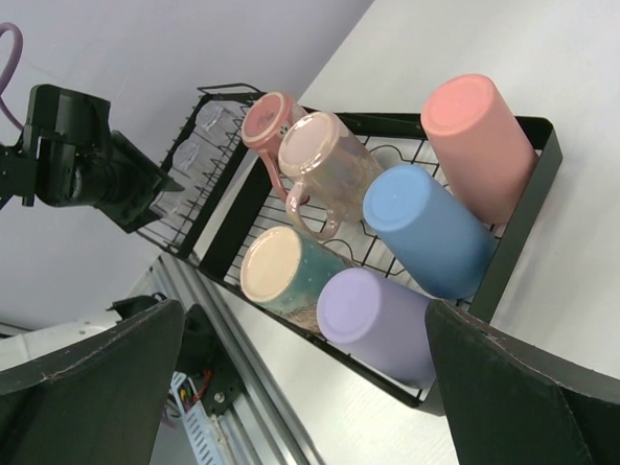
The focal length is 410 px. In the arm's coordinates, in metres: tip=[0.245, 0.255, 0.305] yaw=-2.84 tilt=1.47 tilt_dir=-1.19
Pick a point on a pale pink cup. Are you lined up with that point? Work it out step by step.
Pale pink cup: at (486, 156)
Spot straight below the gripper: (506, 422)
Gap right in the picture ≈ 0.059 m (measured in the arm's xy plane; from this camera angle, the point appears left of the landing spot)
Gap up in the picture ≈ 0.177 m
Picture right, in the arm's axes = (cos(yaw), sin(yaw)) = (cos(-2.84), sin(-2.84)) = (-0.955, -0.297)
Picture up, in the arm's axes = (-sin(yaw), cos(yaw)) = (0.297, -0.955)
Move = gap right * picture right + gap up * picture up = 0.059 * (-0.955, -0.297) + 0.177 * (0.297, -0.955) = (-0.004, -0.187) m
New position = tip + move = (0.245, 0.255) + (-0.004, -0.187) = (0.241, 0.068) m
Length of the move = sqrt((-0.004)^2 + (-0.187)^2) = 0.187 m
Lined up (within 0.02 m)? 0.187 >= 0.02, so no
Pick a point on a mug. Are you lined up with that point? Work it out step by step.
Mug: at (330, 166)
Spot straight below the gripper: (506, 422)
Gap right in the picture ≈ -0.087 m
Gap up in the picture ≈ 0.246 m
Picture right, in the arm's axes = (cos(yaw), sin(yaw)) = (cos(-2.84), sin(-2.84)) = (-0.955, -0.297)
Picture up, in the arm's axes = (-sin(yaw), cos(yaw)) = (0.297, -0.955)
Move = gap right * picture right + gap up * picture up = -0.087 * (-0.955, -0.297) + 0.246 * (0.297, -0.955) = (0.156, -0.209) m
New position = tip + move = (0.245, 0.255) + (0.156, -0.209) = (0.401, 0.046) m
Length of the move = sqrt(0.156^2 + (-0.209)^2) = 0.261 m
Lined up (within 0.02 m)? 0.261 >= 0.02, so no
